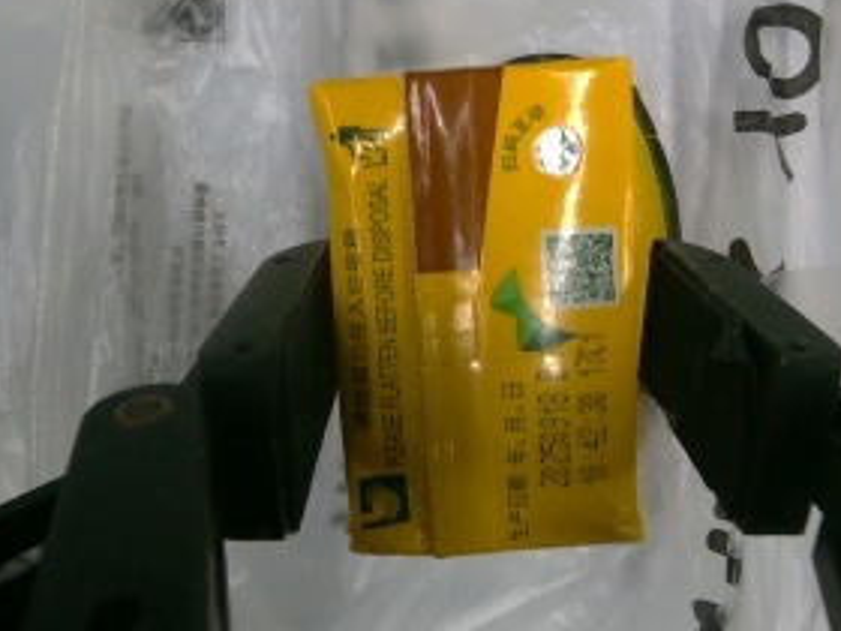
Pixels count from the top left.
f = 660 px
Relative to the plastic bag at 73,55, the yellow carton at 494,187 is on the right in the image.
In this shot, the vertical image direction of the plastic bag at 73,55 with respect to the yellow carton at 494,187 is up.
In terms of distance from the viewer, the yellow carton at 494,187 is, compared with the plastic bag at 73,55, closer.
